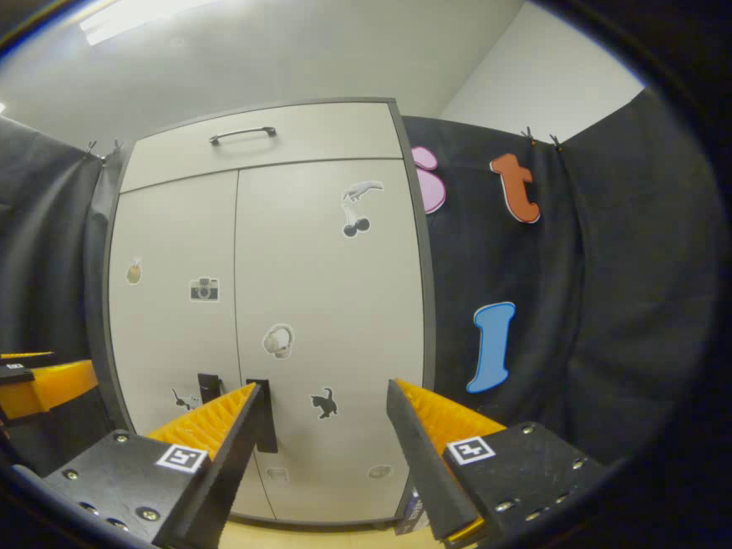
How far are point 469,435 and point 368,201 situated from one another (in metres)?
0.317

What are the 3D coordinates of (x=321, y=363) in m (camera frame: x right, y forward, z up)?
(-0.051, 0.307, -0.122)

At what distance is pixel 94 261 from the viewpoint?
18.09 inches

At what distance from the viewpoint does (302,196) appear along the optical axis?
1.097ft

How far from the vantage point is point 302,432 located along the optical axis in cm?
29.2

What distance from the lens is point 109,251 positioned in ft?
0.908

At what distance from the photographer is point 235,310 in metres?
0.301

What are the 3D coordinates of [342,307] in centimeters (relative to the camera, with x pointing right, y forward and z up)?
(-2.8, 31.8, -4.5)

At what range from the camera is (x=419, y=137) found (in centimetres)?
73.4

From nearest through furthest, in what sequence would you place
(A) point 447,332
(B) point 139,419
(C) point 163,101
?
(B) point 139,419
(A) point 447,332
(C) point 163,101

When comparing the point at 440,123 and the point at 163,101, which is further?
the point at 163,101

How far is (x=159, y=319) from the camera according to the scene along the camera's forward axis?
0.283 metres

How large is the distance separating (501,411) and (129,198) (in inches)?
42.62

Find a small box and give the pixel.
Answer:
[411,514]

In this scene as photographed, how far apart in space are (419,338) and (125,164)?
606 mm

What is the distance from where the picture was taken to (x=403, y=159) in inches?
14.47

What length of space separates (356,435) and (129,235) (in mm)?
475

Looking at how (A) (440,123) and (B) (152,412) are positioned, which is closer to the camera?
(B) (152,412)
